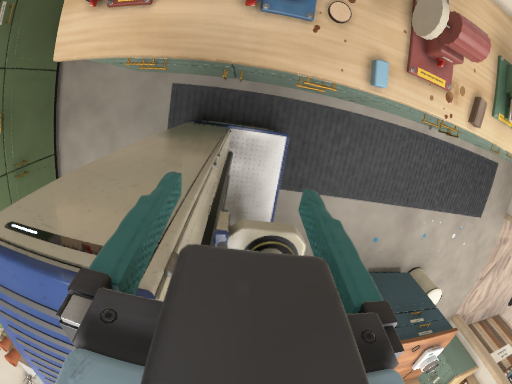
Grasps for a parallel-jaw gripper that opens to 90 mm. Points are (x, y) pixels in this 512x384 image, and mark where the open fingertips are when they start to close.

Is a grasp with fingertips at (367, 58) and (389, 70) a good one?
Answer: Yes

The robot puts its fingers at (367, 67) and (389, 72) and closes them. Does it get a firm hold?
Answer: Yes

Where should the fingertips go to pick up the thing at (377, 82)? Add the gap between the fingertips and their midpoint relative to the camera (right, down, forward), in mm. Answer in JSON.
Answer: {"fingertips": [[367, 61], [389, 70]], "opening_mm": 80, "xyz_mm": [363, -373, 624]}

